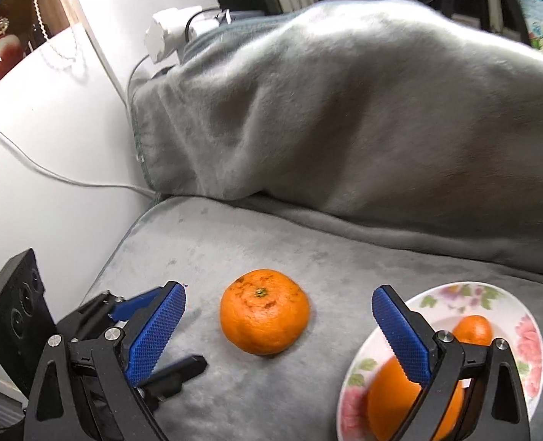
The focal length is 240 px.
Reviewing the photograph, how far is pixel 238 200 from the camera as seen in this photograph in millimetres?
321

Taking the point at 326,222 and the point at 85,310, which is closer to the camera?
the point at 85,310

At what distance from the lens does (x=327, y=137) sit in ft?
0.572

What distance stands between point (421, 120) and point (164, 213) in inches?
14.94

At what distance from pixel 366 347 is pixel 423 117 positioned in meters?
0.159

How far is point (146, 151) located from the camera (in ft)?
1.035

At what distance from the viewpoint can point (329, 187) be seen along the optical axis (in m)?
0.229

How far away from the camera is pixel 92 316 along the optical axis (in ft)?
0.489

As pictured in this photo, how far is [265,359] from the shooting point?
181 mm

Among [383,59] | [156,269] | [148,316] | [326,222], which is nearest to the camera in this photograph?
[148,316]

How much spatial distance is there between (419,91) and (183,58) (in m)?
0.208

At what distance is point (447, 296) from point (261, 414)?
0.588ft

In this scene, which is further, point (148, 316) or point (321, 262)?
point (321, 262)

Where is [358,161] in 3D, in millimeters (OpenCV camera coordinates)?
(72, -49, 182)

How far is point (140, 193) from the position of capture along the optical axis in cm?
39.1

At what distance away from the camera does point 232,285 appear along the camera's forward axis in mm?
189

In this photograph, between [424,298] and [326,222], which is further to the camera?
[326,222]

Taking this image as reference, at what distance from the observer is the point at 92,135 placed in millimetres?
283

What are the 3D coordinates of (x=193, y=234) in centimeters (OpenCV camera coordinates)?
(-10.9, 1.9, 31.5)

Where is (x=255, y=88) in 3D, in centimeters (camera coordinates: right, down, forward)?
(-1.3, -10.4, 16.4)

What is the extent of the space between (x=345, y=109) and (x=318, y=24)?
6.9 centimetres

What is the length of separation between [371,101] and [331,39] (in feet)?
0.167

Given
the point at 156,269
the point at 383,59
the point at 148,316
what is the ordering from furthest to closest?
the point at 156,269, the point at 383,59, the point at 148,316
